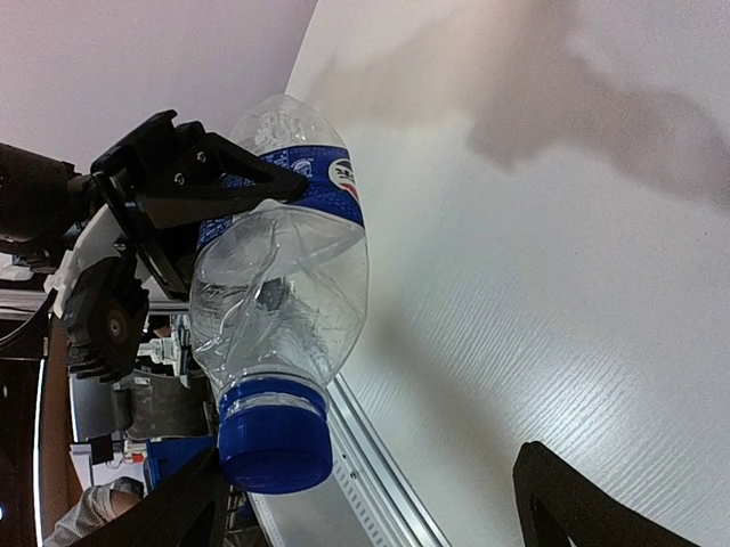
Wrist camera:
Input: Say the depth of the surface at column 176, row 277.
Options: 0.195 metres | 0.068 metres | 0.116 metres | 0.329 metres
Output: 0.195 metres
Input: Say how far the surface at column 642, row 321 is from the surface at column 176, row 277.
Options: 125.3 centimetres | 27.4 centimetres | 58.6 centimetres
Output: 27.4 centimetres
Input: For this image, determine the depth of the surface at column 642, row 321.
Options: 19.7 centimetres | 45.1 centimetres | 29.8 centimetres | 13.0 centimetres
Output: 19.7 centimetres
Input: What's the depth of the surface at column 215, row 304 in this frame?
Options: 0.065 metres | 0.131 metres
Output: 0.131 metres
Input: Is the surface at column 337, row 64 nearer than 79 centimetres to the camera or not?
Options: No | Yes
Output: Yes
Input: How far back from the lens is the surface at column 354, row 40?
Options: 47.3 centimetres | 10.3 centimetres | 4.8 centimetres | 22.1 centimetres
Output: 47.3 centimetres
